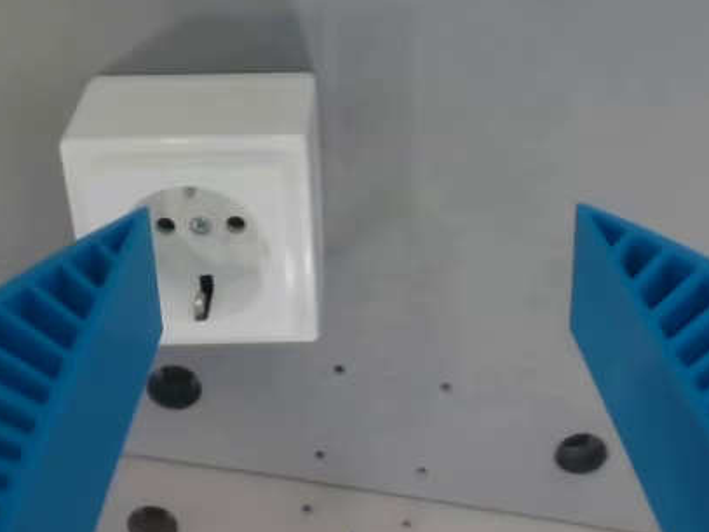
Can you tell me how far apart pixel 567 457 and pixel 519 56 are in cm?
14.6

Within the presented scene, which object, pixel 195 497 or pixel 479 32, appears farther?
pixel 195 497

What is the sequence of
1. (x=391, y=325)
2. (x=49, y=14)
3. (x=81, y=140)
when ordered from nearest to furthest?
(x=81, y=140)
(x=49, y=14)
(x=391, y=325)

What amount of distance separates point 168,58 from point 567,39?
11.3 cm

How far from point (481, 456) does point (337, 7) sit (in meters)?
0.17

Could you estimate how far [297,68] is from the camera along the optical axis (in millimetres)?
298

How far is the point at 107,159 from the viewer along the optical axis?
26.1 cm

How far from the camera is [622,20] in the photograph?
292 mm

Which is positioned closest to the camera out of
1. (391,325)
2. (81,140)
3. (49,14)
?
(81,140)

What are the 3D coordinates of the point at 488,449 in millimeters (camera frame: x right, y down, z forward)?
(46, 63, 365)

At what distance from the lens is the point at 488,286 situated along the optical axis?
1.095 feet

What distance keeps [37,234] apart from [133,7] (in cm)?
7.9

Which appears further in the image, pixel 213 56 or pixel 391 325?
pixel 391 325

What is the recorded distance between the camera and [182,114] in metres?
0.27

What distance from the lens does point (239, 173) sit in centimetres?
26.2

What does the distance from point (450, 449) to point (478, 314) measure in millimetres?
54

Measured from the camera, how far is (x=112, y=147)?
26.0 centimetres

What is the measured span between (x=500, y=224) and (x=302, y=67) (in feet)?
0.26

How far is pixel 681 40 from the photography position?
11.60 inches

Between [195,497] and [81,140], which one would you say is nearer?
[81,140]

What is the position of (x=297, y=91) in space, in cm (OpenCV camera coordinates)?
(-1.6, -4.8, 28.6)

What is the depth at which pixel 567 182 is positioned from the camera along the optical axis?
12.43 inches

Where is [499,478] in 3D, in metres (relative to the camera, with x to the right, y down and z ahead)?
(0.051, 0.074, 0.372)
